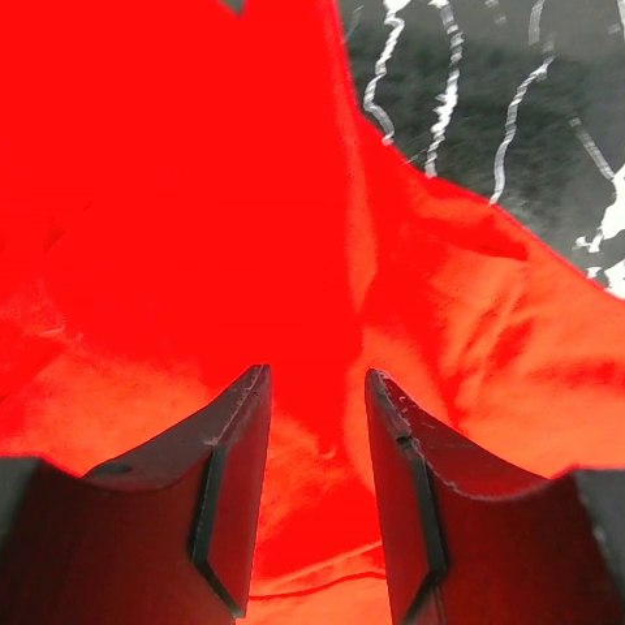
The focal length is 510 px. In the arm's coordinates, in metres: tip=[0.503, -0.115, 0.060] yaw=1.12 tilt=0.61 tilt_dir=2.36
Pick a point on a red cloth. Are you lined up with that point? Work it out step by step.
Red cloth: at (159, 202)
Where the gripper would land if lowered vertically: (298, 344)
Error right in the image ≈ -0.044 m
Error up in the image ≈ 0.050 m
Image right, in the arm's axes = (cos(yaw), sin(yaw)) = (cos(1.12), sin(1.12)) = (0.436, 0.900)
Image up, in the arm's axes = (-sin(yaw), cos(yaw)) = (-0.900, 0.436)
Move = error right × image right + error up × image up = -0.044 × (0.436, 0.900) + 0.050 × (-0.900, 0.436) = (-0.064, -0.018) m
Target = tip + move = (0.503, -0.115) + (-0.064, -0.018) = (0.439, -0.133) m
Length of the move = √((-0.064)² + (-0.018)²) = 0.066 m
Lined up (within 0.02 m)? 0.066 ≥ 0.02, so no
